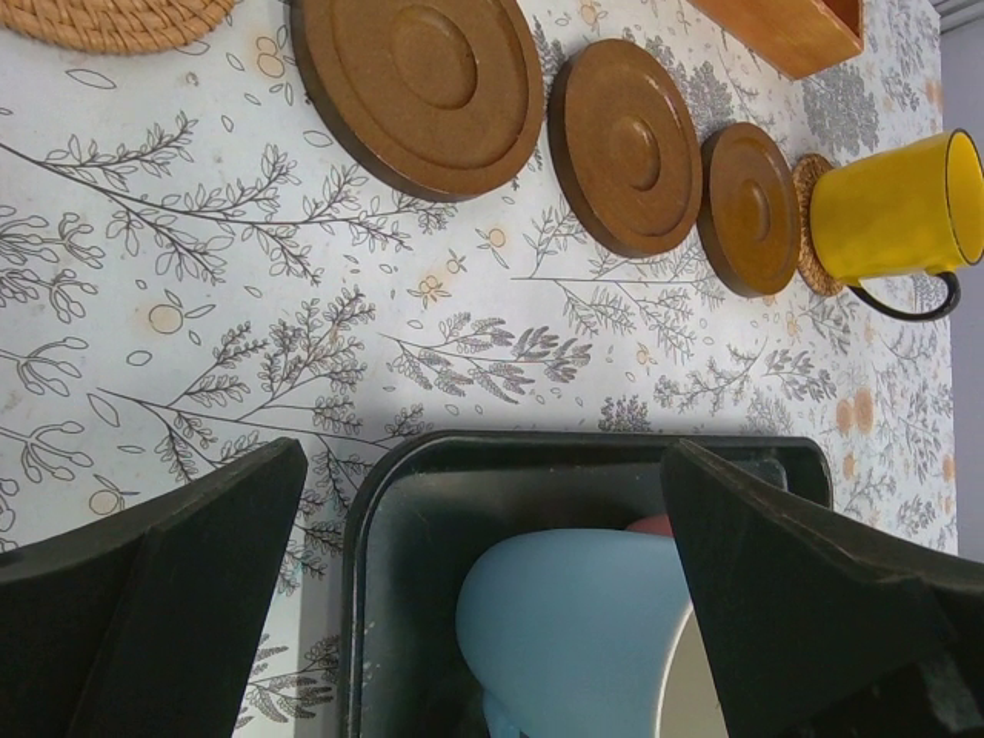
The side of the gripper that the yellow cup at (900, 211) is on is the right.
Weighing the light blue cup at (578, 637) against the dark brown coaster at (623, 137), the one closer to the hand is the light blue cup.
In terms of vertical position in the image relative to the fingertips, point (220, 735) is further down.
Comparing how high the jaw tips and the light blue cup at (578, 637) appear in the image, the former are higher.
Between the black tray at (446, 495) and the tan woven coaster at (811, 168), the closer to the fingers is the black tray.
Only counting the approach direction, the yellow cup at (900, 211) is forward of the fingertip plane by 9.4 inches.
